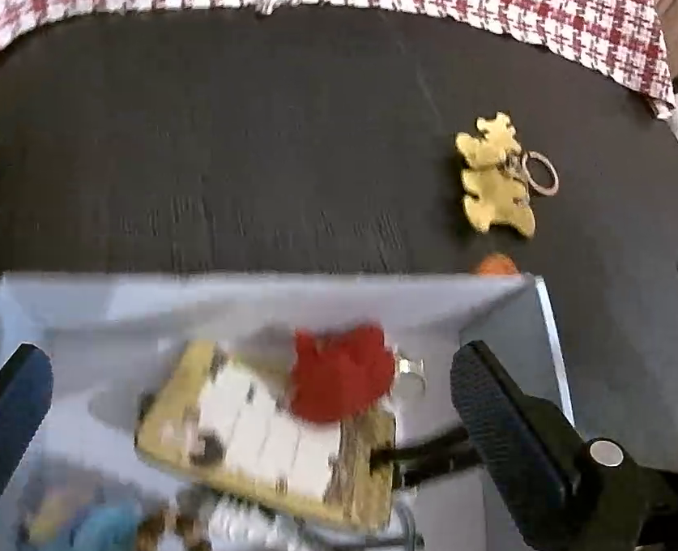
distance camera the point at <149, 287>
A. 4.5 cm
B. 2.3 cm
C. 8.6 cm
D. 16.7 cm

D

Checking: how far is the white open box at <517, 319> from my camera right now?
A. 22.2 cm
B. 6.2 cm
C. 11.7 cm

A

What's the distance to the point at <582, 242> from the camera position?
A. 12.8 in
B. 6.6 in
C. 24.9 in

A

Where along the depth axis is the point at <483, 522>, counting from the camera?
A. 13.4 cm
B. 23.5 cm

B

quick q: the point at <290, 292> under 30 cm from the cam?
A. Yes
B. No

A

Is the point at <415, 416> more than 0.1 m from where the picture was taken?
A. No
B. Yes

B

